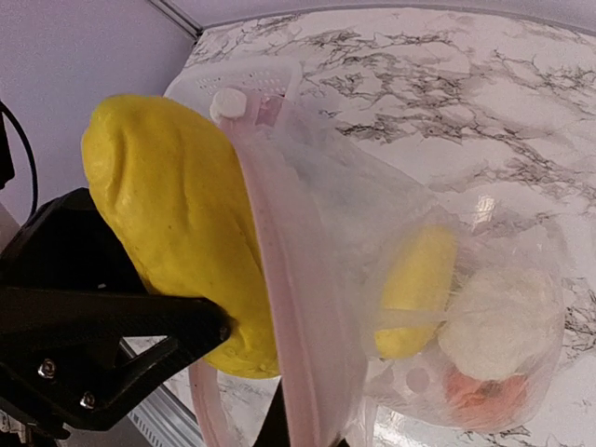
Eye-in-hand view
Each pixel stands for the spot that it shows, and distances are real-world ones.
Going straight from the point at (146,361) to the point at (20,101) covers 68.9 cm.
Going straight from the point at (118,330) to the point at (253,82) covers 39.3 cm.
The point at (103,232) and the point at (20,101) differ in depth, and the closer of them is the point at (103,232).
